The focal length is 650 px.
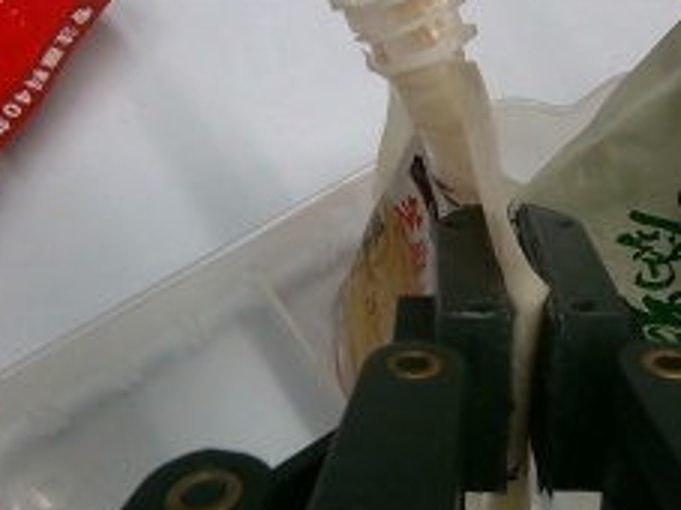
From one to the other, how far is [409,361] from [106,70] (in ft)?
0.71

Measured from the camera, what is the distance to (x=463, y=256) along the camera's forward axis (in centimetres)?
9.0

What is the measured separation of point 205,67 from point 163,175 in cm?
4.5

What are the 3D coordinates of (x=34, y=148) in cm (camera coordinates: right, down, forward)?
(-10.5, -3.8, 24.5)

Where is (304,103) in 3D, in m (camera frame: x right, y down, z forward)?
(-0.013, -0.059, 0.256)

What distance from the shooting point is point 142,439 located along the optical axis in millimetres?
230

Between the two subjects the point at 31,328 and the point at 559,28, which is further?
the point at 559,28

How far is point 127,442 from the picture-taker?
0.752ft

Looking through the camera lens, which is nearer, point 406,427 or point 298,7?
point 406,427

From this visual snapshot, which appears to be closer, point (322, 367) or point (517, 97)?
point (322, 367)

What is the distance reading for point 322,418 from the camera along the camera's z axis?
0.771 ft

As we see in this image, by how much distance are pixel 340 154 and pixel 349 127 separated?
1.2 cm

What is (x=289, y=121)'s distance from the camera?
0.25m

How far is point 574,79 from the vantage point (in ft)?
0.88

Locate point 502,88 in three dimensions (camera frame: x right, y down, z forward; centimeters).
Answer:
(6.8, -7.0, 26.3)

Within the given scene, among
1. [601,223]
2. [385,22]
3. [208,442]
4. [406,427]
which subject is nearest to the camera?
[406,427]

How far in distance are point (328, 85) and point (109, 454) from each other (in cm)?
15.1

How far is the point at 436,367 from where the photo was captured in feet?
0.24

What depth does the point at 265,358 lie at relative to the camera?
237 mm

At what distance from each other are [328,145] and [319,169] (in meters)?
0.01

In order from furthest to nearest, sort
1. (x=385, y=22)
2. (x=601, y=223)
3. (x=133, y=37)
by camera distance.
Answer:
(x=133, y=37)
(x=601, y=223)
(x=385, y=22)

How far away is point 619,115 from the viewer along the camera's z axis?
16.8cm
